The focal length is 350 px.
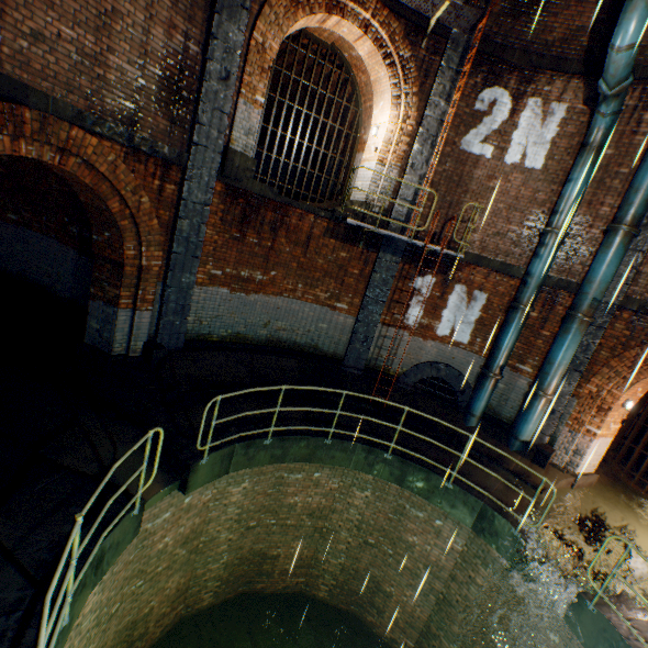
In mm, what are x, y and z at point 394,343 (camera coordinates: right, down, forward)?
(2219, 607, 10969)

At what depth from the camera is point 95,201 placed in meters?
6.82

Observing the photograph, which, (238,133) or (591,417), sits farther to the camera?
(591,417)

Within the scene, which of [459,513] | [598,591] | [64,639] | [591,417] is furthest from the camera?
[591,417]

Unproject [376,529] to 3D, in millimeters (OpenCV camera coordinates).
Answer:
(1318, 5207, 8737)

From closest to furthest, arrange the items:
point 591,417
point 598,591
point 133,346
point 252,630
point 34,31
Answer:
point 34,31 → point 598,591 → point 133,346 → point 591,417 → point 252,630

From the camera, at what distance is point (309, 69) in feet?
42.6

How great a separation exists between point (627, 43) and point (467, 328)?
6721 mm

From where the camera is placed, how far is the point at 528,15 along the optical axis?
347 inches

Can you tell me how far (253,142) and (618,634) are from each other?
11217 millimetres

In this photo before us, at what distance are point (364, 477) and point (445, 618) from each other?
11.9ft

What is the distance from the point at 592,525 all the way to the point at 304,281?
9214 mm

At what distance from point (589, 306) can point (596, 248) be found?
159cm

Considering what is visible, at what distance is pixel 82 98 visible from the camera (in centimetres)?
577

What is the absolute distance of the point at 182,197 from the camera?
24.8 feet

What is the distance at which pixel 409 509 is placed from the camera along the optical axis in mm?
8387

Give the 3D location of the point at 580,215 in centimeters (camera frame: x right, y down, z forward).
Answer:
(654, -275, 895)

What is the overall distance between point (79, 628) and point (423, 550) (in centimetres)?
682

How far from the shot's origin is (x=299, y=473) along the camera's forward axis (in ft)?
27.3

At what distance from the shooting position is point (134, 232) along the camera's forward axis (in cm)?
726

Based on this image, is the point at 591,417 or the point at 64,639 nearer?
the point at 64,639

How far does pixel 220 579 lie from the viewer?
8.38 m

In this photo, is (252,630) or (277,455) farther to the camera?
(252,630)
